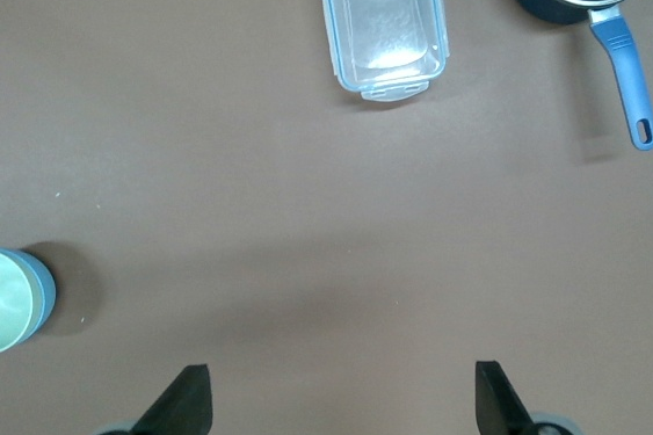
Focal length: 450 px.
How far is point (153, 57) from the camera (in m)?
0.60
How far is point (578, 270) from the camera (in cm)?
62.7
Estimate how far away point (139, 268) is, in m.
0.64
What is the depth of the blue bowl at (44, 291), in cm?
58.8
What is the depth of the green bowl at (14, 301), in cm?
58.8
